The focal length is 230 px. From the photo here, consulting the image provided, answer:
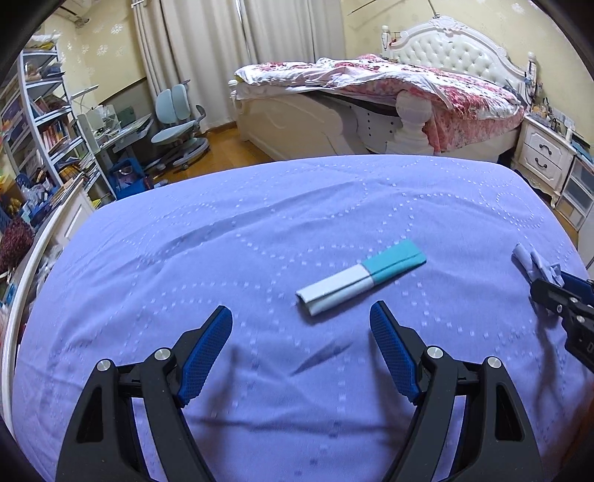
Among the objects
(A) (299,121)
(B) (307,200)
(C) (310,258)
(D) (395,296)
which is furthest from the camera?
(A) (299,121)

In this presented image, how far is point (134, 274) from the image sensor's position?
17.4 centimetres

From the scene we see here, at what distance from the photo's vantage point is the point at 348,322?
12.5 cm

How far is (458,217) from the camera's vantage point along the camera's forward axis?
0.166 m

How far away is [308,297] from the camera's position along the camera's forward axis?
0.127m

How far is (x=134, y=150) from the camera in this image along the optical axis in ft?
5.900

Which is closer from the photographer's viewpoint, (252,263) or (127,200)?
(252,263)

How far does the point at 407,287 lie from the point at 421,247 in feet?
0.129

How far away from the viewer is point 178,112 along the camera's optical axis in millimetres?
1640

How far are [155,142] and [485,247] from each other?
218.8 cm

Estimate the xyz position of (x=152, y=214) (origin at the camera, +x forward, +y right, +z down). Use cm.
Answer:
(23.9, -18.2, -4.4)

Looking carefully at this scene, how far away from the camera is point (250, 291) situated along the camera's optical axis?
0.149 meters

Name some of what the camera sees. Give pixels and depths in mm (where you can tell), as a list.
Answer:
- floral quilt (389, 78): 376 mm
- nightstand (545, 156)
- flat teal-and-white wrapper (360, 282): 132 mm
- desk chair (178, 122): 1741 mm

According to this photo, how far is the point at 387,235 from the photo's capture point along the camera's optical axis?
0.165 meters

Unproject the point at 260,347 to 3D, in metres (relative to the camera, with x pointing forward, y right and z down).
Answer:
(0.122, -0.022, 0.056)

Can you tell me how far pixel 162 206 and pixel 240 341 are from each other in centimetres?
21.4

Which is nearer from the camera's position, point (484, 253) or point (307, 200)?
point (484, 253)

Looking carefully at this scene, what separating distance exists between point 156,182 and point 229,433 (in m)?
2.085
